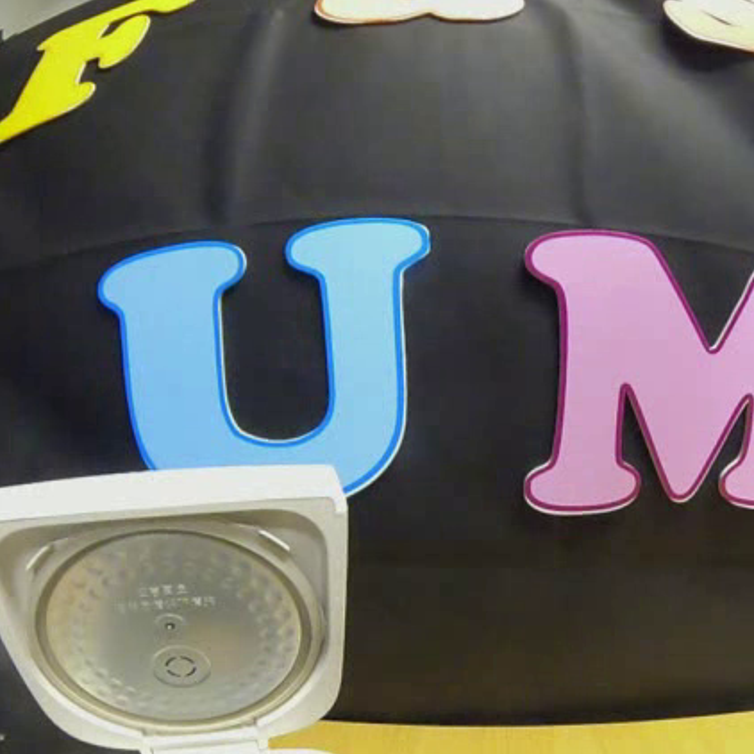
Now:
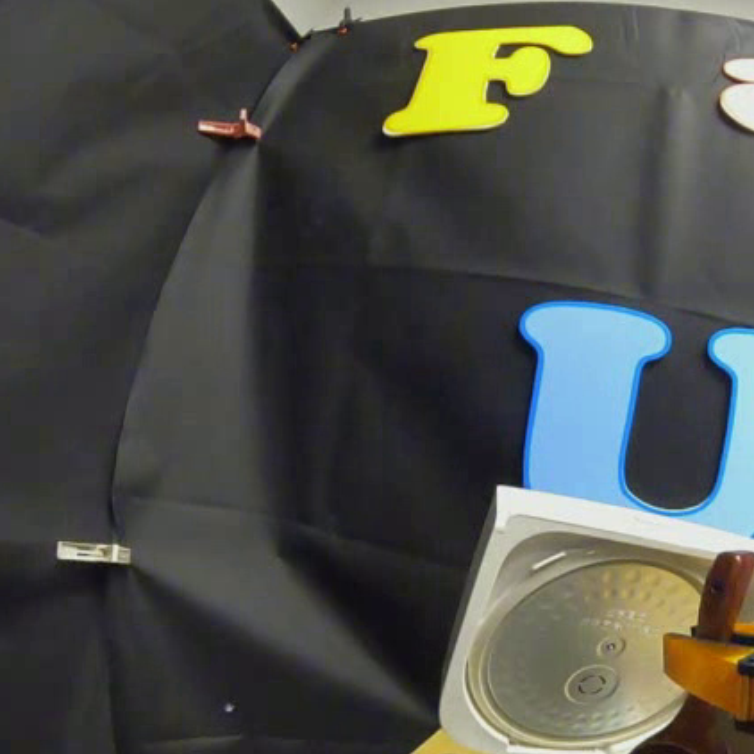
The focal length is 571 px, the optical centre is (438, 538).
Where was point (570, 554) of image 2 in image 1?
[55, 547]
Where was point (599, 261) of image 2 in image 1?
[167, 202]
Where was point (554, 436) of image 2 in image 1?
[153, 396]
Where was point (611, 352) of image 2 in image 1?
[186, 292]
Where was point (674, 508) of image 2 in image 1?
[290, 437]
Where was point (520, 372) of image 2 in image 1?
[110, 340]
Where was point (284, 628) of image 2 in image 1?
hidden
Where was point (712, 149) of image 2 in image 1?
[296, 53]
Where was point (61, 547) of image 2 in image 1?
out of view
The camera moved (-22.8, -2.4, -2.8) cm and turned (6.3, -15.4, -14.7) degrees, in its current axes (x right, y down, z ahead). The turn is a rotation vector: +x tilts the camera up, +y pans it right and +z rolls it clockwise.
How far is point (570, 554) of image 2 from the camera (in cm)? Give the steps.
Same point in image 1: (55, 547)
Lens distortion: too large to triangulate
Depth ≈ 37.0 cm
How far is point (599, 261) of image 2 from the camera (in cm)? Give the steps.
Same point in image 1: (167, 202)
Lens distortion: too large to triangulate
Depth ≈ 56.3 cm
